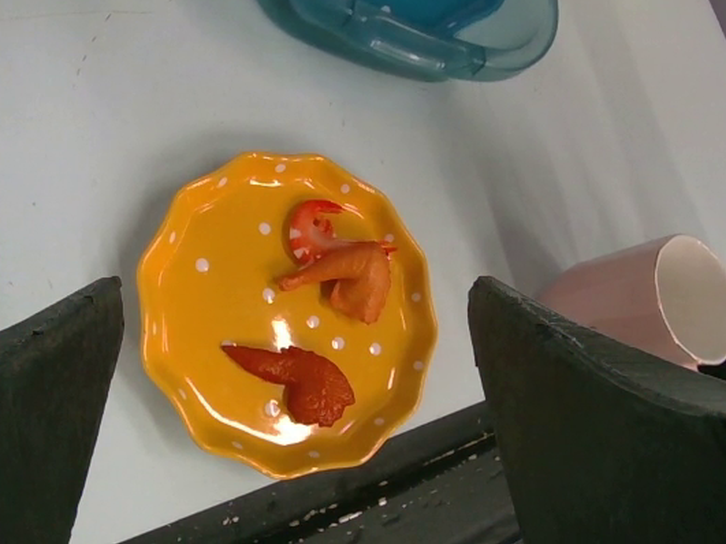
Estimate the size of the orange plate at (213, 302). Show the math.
Real size ~ 19.4 cm
Opposite edges: (278, 154), (297, 476)
Size in pixels = sqrt((297 - 278)**2 + (476 - 154)**2) = 323 px
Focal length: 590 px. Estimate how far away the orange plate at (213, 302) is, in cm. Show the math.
Depth = focal length * real size / size in pixels = 590 * 19.4 / 323 = 35.4 cm
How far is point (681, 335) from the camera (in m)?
0.391
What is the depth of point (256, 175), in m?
0.377
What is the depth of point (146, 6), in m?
0.393
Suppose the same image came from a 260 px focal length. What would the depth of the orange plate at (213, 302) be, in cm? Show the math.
Depth = focal length * real size / size in pixels = 260 * 19.4 / 323 = 15.6 cm
